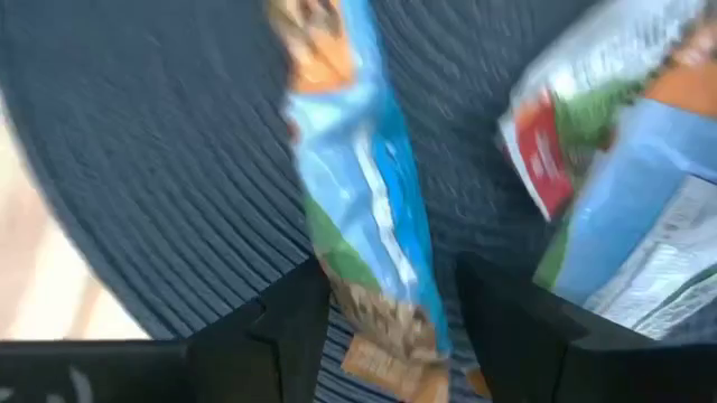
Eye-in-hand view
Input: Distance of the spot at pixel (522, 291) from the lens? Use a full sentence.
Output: The camera sees the spot at pixel (522, 291) at a depth of 7.8 centimeters.
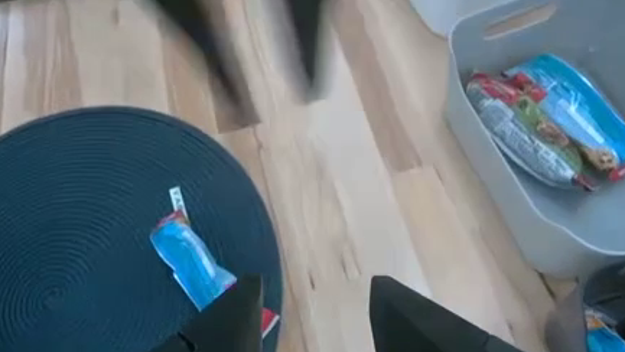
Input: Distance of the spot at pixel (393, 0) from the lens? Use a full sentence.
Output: The camera sees the spot at pixel (393, 0) at a depth of 48.8 centimeters.
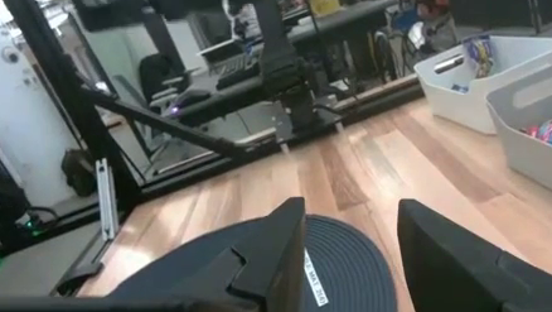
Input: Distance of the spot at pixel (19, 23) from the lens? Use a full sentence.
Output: The camera sees the spot at pixel (19, 23) at a depth of 66.9 centimeters.
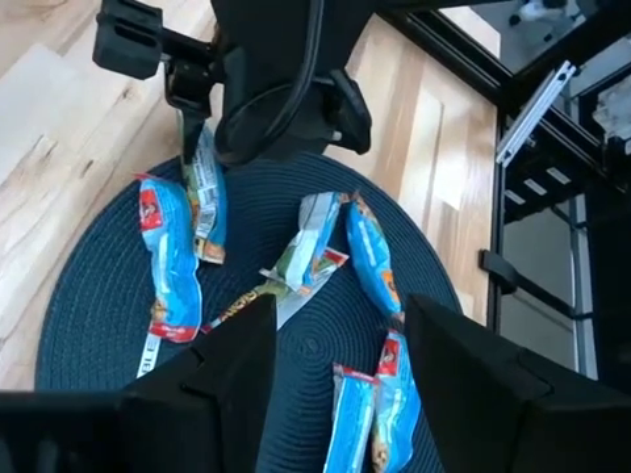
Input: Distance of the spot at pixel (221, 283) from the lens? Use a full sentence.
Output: The camera sees the spot at pixel (221, 283) at a depth of 32.9 centimeters.
